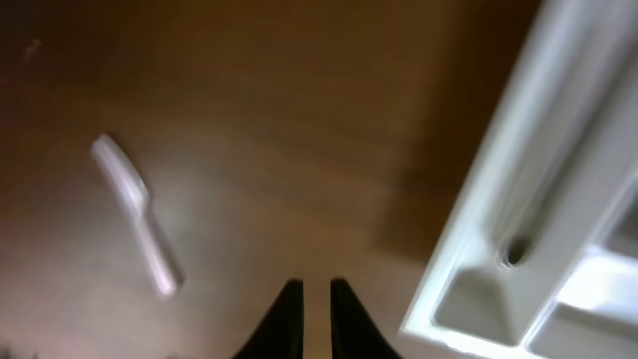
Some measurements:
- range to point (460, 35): 9.2 in.
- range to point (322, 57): 9.8 in.
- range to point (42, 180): 12.7 in.
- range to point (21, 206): 13.2 in.
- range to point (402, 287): 12.1 in.
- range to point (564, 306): 10.7 in.
